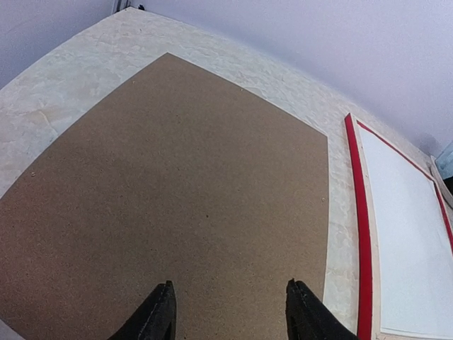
Is the separation between the white sheet seen at (415,258) and the tool tip below 0.16 metres?
Options: Yes | No
Answer: No
How far is the dark red strip seen at (365,279) from my fingertips?
Options: 0.133 metres | 0.223 metres
Answer: 0.223 metres
